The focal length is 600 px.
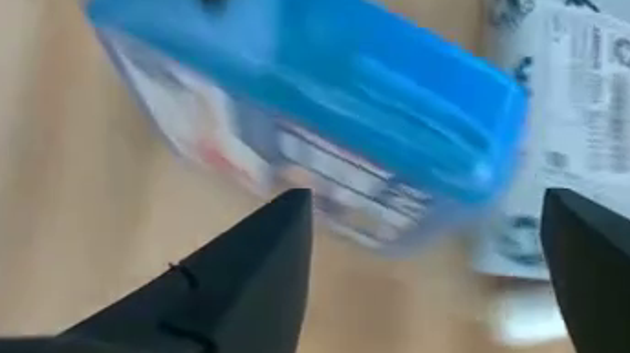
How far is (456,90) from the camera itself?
16.2 centimetres

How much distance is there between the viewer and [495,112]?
0.161 meters

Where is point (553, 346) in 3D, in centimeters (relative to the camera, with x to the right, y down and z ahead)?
(12.4, 8.8, 30.3)

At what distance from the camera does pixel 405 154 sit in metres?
0.161

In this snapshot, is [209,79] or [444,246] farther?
[444,246]

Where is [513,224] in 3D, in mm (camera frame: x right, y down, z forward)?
(92, 22, 269)

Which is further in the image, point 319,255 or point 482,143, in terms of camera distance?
point 319,255

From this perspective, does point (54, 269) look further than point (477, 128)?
Yes

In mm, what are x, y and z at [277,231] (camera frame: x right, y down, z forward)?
(-5, 8, 88)

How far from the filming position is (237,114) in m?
0.188

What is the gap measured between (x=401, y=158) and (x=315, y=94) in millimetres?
29

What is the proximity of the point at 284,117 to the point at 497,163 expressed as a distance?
0.199ft

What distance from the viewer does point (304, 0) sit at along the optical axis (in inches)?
6.57

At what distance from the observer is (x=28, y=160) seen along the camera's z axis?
12.40 inches

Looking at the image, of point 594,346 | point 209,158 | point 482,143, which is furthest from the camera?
point 209,158

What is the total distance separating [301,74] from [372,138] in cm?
2.6

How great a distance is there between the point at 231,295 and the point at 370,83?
10.4 centimetres

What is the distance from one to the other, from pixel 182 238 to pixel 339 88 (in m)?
0.171

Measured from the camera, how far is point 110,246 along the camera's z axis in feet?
1.003

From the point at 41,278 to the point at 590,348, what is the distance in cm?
27.0

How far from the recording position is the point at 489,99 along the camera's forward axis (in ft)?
0.532

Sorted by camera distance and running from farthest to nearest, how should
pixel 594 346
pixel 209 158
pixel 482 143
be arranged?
pixel 209 158 → pixel 482 143 → pixel 594 346

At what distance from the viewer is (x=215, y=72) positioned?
0.165 metres
